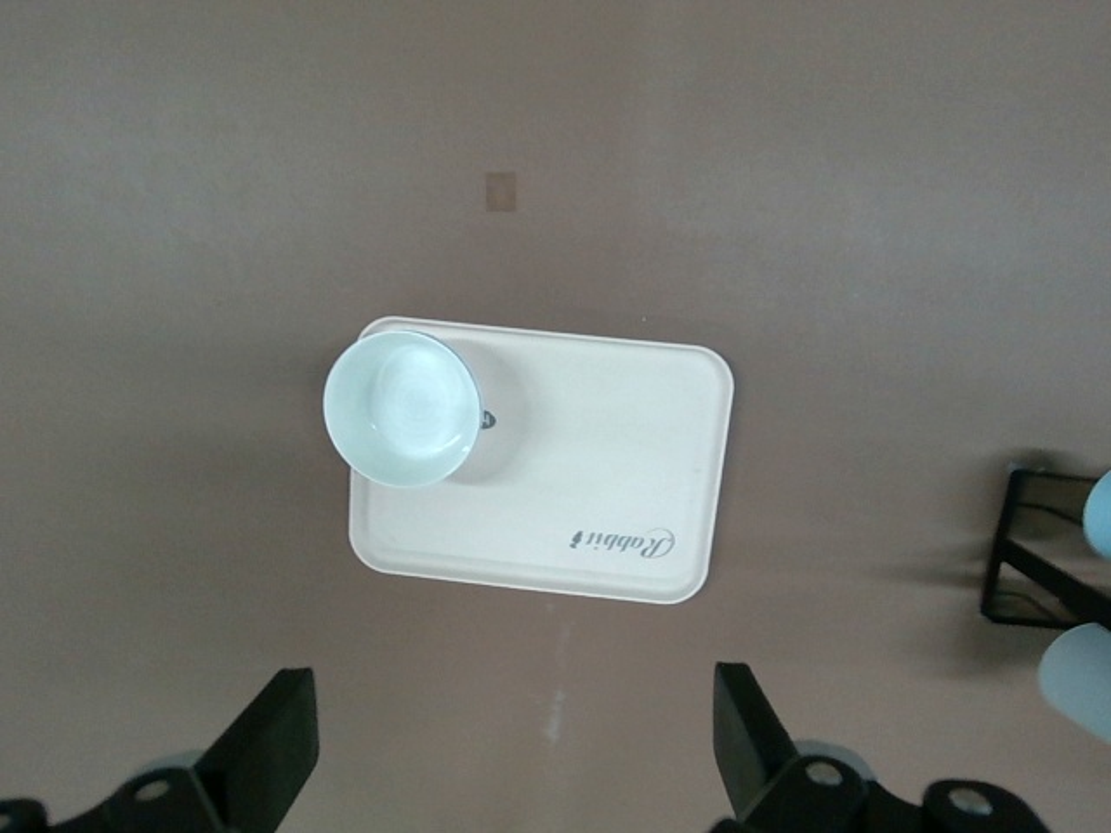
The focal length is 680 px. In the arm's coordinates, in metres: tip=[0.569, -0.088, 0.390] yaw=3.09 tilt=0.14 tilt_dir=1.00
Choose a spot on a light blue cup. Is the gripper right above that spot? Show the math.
Light blue cup: pixel (403, 400)
Going straight down, the gripper lands at: (583, 397)
Gap right in the picture ≈ -0.145 m
Gap up in the picture ≈ 0.001 m
Picture right, in the arm's axes = (cos(yaw), sin(yaw)) = (cos(3.09), sin(3.09)) = (-0.999, 0.052)
Picture up, in the arm's axes = (-sin(yaw), cos(yaw)) = (-0.052, -0.999)
Move = gap right × picture right + gap up × picture up = -0.145 × (-0.999, 0.052) + 0.001 × (-0.052, -0.999) = (0.145, -0.009) m
Goal = tip + move = (0.569, -0.088) + (0.145, -0.009) = (0.714, -0.097) m
Length of the move = √(0.145² + (-0.009)²) = 0.145 m
Lined up (within 0.02 m)? 0.145 ≥ 0.02, so no
